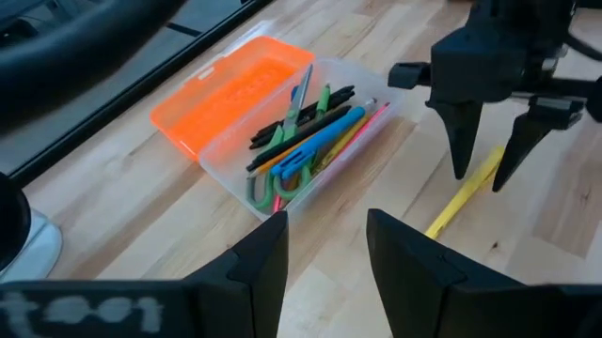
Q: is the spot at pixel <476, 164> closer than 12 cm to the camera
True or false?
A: False
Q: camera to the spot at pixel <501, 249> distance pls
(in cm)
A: 25.4 cm
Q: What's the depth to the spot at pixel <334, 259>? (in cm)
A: 27.8 cm
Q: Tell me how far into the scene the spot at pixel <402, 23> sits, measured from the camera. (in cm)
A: 47.7 cm
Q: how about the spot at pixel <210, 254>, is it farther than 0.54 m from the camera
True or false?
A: False
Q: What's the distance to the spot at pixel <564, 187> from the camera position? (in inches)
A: 10.8 in
